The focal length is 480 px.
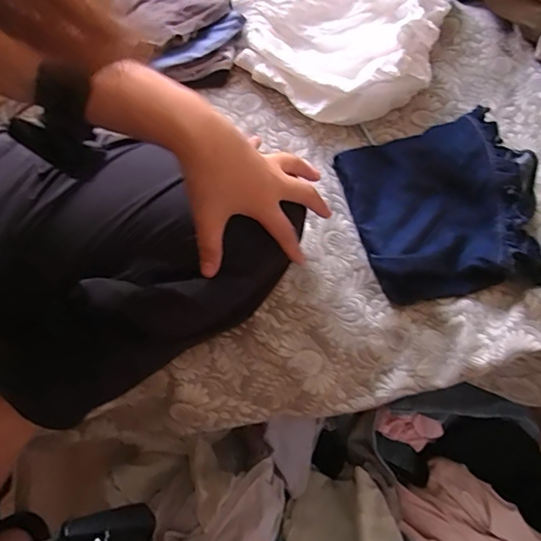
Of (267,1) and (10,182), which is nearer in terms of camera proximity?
(10,182)

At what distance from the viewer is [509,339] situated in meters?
0.493

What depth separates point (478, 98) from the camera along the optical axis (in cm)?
62.3

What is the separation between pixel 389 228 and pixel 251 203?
0.664ft

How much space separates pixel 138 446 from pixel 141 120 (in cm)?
60.1

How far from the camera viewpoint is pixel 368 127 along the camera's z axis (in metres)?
0.592

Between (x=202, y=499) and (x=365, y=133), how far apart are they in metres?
0.516

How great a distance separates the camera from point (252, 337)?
510 millimetres

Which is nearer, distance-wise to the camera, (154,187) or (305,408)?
(154,187)

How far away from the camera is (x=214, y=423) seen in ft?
1.744

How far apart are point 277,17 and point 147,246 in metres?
0.370

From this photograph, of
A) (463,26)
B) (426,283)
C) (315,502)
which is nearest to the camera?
(426,283)

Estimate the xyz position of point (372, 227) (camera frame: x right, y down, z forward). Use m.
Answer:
(0.112, -0.048, 0.528)

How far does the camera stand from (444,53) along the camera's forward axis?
64.5 centimetres

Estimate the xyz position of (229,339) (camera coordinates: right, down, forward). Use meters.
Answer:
(-0.043, 0.069, 0.514)

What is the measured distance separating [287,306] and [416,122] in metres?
0.293

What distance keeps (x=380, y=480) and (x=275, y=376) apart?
1.014 feet

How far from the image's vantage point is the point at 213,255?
1.327ft

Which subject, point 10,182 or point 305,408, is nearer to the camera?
point 10,182

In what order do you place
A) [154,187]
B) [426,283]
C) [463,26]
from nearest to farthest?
[154,187], [426,283], [463,26]

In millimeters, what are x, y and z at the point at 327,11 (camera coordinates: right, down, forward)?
(77, -349, 616)

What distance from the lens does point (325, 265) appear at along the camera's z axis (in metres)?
0.533

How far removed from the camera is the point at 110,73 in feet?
1.073
